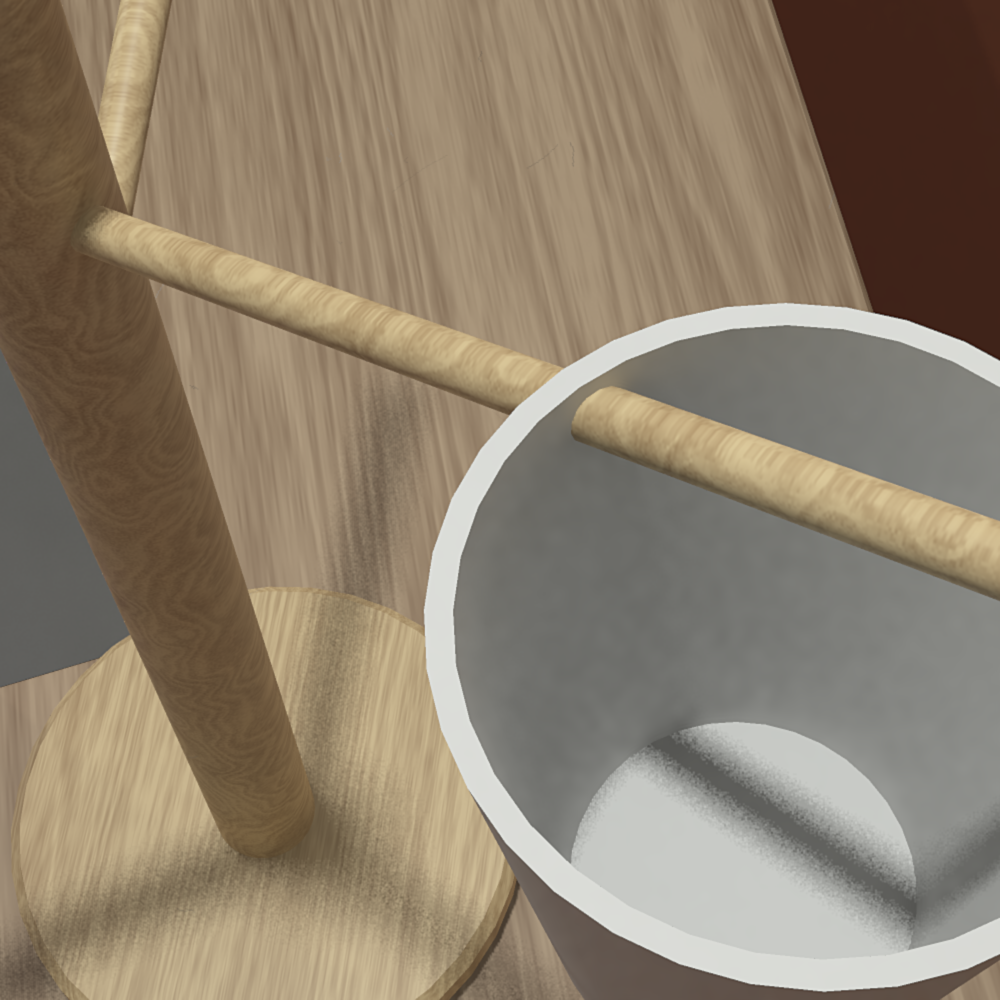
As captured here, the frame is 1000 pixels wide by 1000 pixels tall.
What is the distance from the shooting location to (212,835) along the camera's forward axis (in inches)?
19.55

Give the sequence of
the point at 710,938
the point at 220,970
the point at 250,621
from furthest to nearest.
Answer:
the point at 220,970, the point at 250,621, the point at 710,938

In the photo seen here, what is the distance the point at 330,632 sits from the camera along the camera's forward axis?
1.720 feet

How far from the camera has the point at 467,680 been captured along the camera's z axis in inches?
8.03

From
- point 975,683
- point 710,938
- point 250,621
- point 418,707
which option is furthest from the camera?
point 418,707

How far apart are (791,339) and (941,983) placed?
7.3 cm

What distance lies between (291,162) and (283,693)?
0.194 meters

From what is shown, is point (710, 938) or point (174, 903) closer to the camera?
point (710, 938)

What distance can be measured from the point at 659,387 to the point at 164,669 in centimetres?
20.0

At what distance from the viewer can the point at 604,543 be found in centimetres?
23.9

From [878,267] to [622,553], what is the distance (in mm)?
666

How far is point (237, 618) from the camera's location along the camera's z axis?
0.390 m

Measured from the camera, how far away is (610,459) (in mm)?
227

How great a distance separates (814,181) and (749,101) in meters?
0.038

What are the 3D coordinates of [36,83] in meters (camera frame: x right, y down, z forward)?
(-0.060, -0.054, 0.249)

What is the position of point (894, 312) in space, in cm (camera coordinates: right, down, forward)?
(17.7, -8.4, 86.6)

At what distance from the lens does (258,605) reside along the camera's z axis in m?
0.529

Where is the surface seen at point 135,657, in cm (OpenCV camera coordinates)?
(-9.8, 4.3, 52.2)

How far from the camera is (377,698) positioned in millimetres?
514

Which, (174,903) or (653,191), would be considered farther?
(653,191)

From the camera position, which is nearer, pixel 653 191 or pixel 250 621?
pixel 250 621

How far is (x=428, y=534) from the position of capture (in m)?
0.554

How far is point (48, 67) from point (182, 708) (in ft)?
0.629
